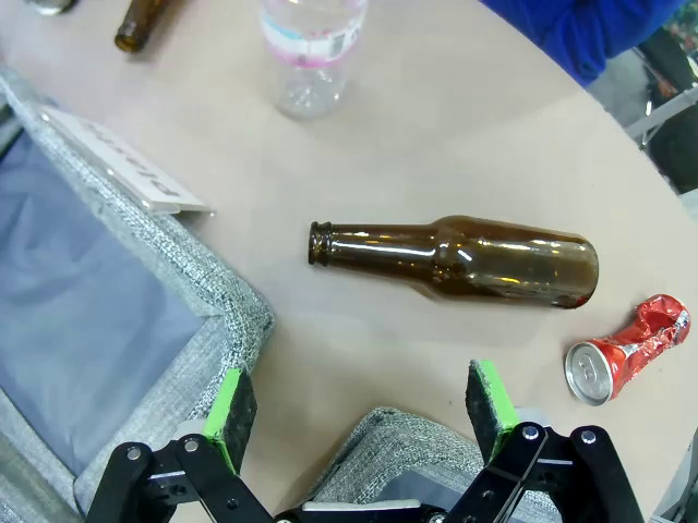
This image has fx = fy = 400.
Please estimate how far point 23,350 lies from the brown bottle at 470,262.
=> Approx. 12.4 inches
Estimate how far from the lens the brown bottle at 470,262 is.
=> Approx. 8.8 inches
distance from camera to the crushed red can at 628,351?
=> Approx. 9.2 inches
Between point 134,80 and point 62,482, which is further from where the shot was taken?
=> Point 134,80
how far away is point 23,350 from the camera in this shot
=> Approx. 8.4 inches
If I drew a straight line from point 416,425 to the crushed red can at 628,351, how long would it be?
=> Approx. 6.6 inches
